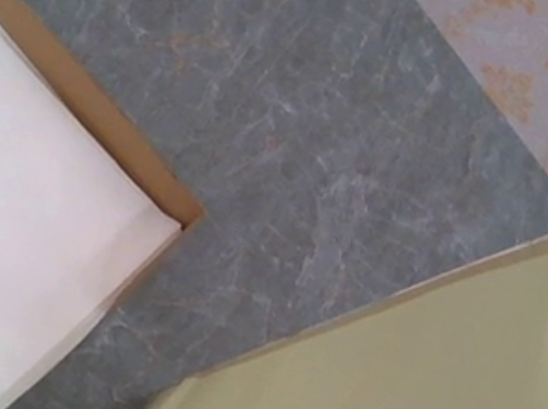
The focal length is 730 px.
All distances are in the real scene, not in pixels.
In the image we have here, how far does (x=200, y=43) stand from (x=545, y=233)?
0.958ft

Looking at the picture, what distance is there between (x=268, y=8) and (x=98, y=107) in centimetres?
18.3

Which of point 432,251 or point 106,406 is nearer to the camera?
point 106,406

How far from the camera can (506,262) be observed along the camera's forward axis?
0.183 meters

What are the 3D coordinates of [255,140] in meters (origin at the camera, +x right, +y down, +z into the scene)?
(-0.012, -0.038, 0.451)

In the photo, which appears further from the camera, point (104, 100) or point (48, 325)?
point (104, 100)

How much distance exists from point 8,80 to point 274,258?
0.174 metres

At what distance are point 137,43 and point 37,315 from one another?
0.188 m

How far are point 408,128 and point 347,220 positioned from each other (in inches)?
3.82

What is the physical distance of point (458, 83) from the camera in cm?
56.1

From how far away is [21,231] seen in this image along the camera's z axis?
327 millimetres

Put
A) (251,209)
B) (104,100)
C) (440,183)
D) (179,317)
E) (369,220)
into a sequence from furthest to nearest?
(440,183) > (369,220) > (251,209) > (179,317) > (104,100)

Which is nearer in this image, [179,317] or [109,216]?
[109,216]

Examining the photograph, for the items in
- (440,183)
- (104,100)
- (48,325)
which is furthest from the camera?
(440,183)

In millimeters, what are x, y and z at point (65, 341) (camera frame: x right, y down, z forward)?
(-93, 61, 317)

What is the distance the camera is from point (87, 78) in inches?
13.59

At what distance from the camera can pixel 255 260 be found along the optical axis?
420mm

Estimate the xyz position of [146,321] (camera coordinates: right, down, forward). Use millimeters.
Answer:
(-67, 61, 374)

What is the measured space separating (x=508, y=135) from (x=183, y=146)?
0.274 meters

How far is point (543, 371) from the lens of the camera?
0.141 metres

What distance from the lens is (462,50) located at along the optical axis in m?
0.636

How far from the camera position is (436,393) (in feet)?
0.527

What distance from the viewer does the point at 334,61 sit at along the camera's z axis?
0.508 m
